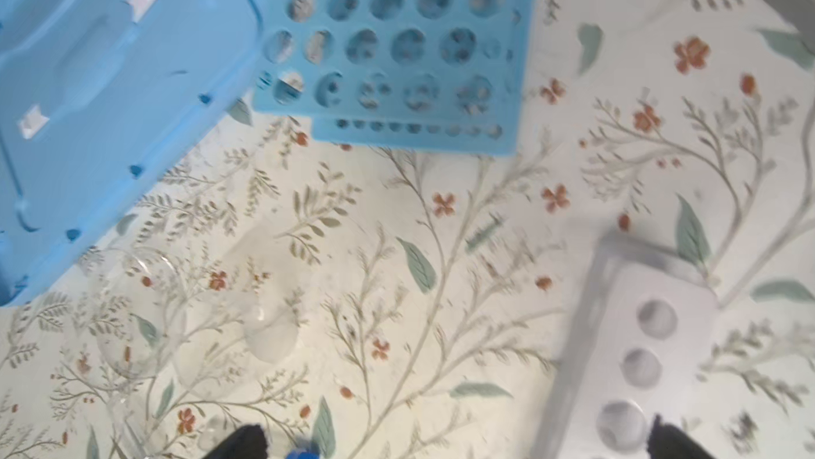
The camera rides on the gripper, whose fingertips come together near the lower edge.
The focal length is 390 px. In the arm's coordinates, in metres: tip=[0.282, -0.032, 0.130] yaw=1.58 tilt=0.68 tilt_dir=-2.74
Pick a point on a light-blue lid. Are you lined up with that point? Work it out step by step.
Light-blue lid: at (96, 60)
Going straight down, the gripper lands at: (519, 359)
Gap right in the image ≈ -0.324 m
Gap up in the image ≈ 0.202 m
Image right, in the arm's axes = (cos(yaw), sin(yaw)) = (cos(1.58), sin(1.58)) = (-0.009, 1.000)
Image up, in the arm's axes = (-sin(yaw), cos(yaw)) = (-1.000, -0.009)
Move = gap right × image right + gap up × image up = -0.324 × (-0.009, 1.000) + 0.202 × (-1.000, -0.009) = (-0.199, -0.326) m
New position = tip + move = (0.282, -0.032) + (-0.199, -0.326) = (0.083, -0.358) m
Length of the move = √((-0.199)² + (-0.326)²) = 0.382 m
Lined up (within 0.02 m)? 0.382 ≥ 0.02, so no
